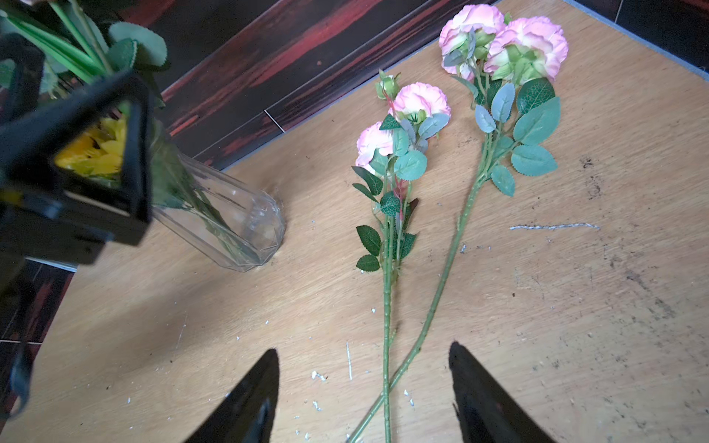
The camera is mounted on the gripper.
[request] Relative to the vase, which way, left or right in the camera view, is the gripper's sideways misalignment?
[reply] Right
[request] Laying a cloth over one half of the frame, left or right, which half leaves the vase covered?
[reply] Left
